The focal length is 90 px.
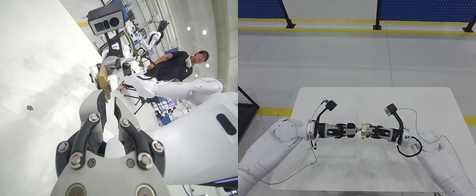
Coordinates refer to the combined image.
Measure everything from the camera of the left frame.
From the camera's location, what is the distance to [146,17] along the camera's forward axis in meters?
4.78

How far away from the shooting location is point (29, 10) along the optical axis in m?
0.27

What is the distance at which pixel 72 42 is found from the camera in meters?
0.43

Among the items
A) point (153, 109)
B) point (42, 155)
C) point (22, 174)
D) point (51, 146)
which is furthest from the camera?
point (153, 109)

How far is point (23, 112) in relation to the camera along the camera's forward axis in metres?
0.18

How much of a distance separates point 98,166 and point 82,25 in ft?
9.11

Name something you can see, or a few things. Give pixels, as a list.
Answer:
- small silver key [106, 96]

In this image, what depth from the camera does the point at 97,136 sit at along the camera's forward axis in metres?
0.08

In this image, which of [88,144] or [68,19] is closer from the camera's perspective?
[88,144]

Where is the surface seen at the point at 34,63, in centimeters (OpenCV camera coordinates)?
(-24.5, -10.1, 24.3)

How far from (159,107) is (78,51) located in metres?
5.76

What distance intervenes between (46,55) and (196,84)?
2.094 feet

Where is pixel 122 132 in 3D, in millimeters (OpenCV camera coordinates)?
(4, 32, 85)

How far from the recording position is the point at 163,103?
18.143 ft

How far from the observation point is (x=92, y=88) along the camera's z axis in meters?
0.45

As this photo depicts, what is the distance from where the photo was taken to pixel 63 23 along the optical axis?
414 millimetres

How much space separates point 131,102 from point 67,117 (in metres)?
2.72
